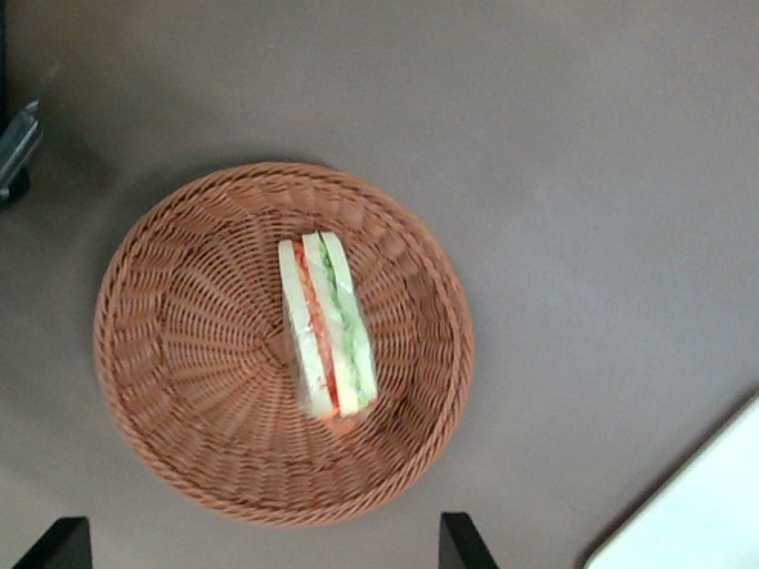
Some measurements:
Toward the basket near (175, 393): must the sandwich shift left or right in the frame?
Answer:
left
Would 20 cm of travel straight ahead put the fingertips further forward than the basket near (175, 393)?
Answer:
No.
The gripper should steer clear of the sandwich. Does that mean moving down or up in the image?
Answer:
down
